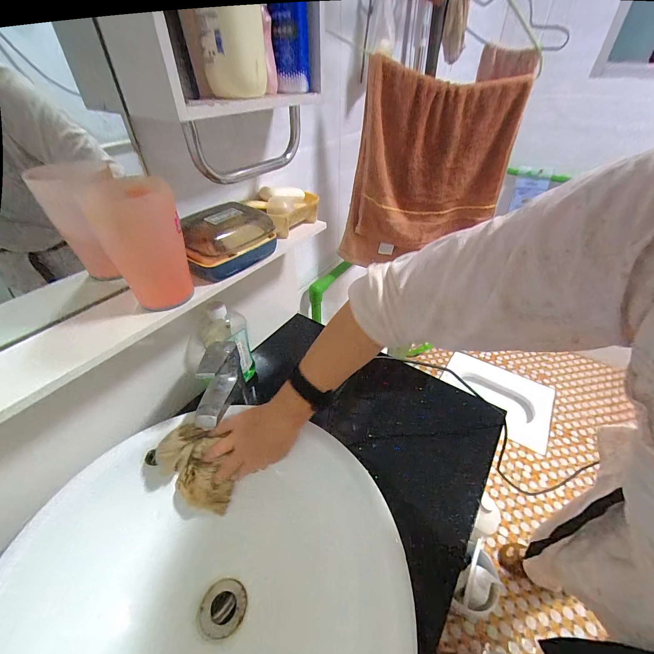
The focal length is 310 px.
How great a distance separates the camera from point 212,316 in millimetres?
508

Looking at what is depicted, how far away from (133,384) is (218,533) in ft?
0.88

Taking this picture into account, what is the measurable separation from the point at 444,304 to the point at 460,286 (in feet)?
0.07

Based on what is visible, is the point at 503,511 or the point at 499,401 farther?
the point at 499,401

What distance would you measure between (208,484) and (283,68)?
23.66 inches

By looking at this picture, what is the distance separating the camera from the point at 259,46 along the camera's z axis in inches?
13.89

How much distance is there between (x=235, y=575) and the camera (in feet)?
1.50

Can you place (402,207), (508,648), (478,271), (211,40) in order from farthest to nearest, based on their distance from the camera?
(508,648) > (402,207) > (211,40) > (478,271)

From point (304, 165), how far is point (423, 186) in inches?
9.96

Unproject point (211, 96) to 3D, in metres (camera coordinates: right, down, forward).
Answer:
(-0.143, -0.286, 0.387)

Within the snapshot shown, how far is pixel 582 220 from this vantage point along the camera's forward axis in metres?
0.20

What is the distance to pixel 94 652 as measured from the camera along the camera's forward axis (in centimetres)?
36.3

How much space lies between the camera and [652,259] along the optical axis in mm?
172

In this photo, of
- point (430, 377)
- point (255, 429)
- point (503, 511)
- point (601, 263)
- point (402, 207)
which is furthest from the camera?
point (503, 511)

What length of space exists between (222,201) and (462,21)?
2.565 feet

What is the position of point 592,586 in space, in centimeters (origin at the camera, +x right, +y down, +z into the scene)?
(32.7, 31.9, 38.3)

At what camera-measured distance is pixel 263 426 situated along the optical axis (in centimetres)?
43.5

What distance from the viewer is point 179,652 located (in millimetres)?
388

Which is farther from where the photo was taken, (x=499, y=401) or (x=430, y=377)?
(x=499, y=401)

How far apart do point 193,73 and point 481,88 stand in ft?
1.60

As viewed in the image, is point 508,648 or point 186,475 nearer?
point 186,475

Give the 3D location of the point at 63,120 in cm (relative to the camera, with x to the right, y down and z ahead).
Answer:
(-50.2, -39.3, 59.4)

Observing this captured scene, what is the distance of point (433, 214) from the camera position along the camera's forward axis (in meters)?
0.69
